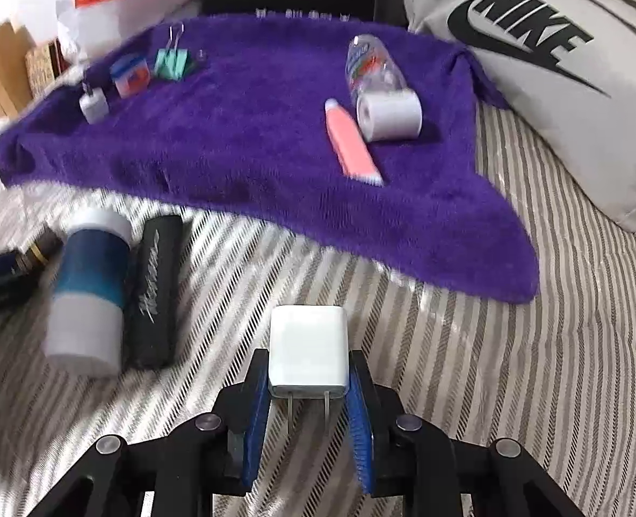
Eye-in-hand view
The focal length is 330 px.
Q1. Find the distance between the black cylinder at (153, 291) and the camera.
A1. 5.2 inches

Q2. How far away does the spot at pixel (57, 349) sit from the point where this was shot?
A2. 3.7 inches

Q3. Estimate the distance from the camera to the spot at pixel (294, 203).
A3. 5.6 inches

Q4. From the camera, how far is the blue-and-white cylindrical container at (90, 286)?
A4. 4.5 inches

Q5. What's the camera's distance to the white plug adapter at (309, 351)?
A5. 4.0 inches

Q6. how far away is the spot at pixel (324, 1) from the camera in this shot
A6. 10.8 inches

